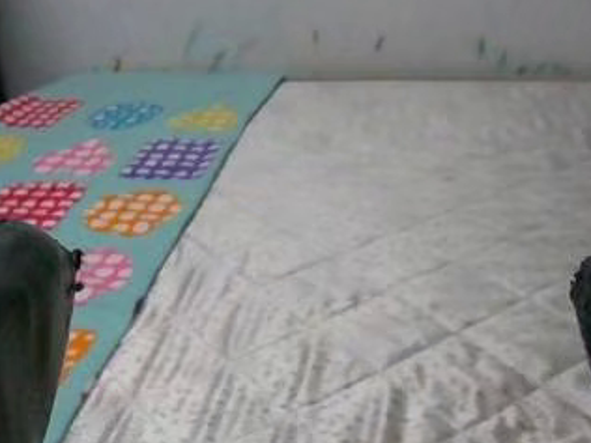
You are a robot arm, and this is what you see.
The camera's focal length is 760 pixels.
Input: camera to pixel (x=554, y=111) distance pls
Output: 47.8in
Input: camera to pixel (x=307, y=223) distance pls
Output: 36.6in
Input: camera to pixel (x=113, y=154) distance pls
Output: 45.2in
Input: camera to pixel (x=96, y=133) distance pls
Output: 48.3in
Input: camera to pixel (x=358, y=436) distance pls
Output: 23.8in
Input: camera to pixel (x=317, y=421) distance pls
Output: 24.5in
